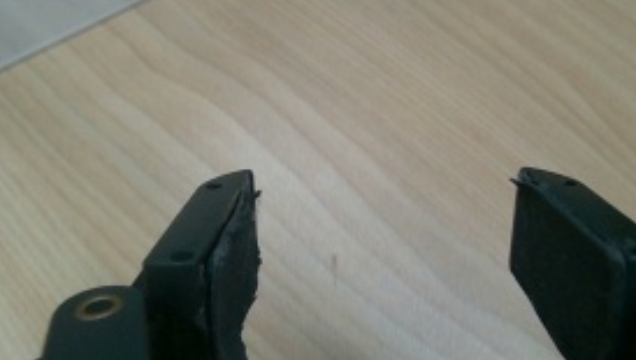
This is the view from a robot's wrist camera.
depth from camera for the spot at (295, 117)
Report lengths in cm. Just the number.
18.2
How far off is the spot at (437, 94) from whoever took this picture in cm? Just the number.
19.7
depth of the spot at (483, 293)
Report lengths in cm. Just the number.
15.9
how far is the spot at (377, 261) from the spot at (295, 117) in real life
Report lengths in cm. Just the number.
6.0
